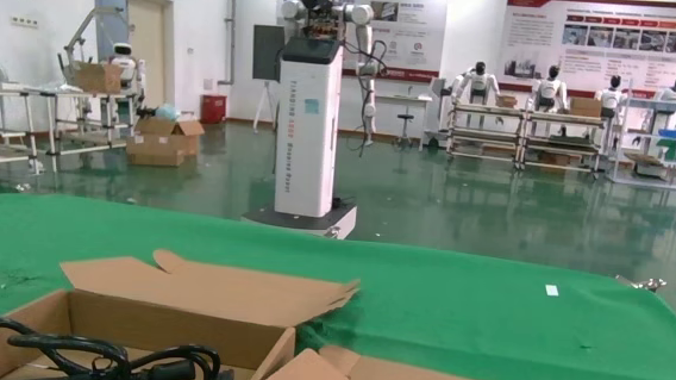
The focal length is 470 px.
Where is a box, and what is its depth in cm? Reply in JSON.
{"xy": [161, 141], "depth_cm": 480.9}
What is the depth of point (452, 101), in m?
6.334
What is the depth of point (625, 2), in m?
5.995
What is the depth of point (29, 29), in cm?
466.5
